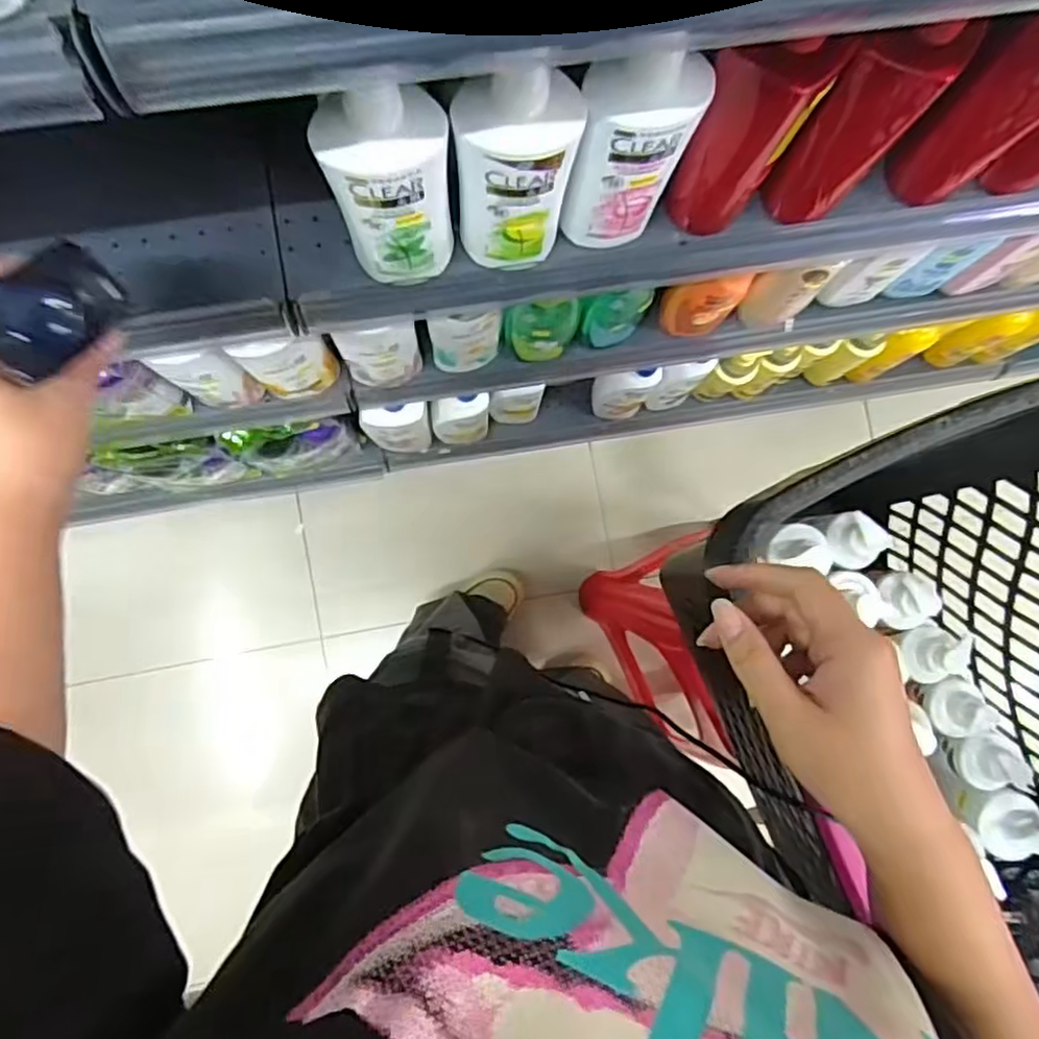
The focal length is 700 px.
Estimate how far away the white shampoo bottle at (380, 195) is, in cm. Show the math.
Edges: (380, 82), (380, 283)
Physical span ≈ 15.0 cm
Span in pixels = 283 - 82 = 201 px
Depth = focal length * physical span / span in pixels = 700 * 15.0 / 201 = 52.2 cm
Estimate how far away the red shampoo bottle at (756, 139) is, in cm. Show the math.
Edges: (817, 37), (679, 230)
Physical span ≈ 18.6 cm
Span in pixels = sqrt((817 - 679)^2 + (230 - 37)^2) = 237 px
Depth = focal length * physical span / span in pixels = 700 * 18.6 / 237 = 54.9 cm
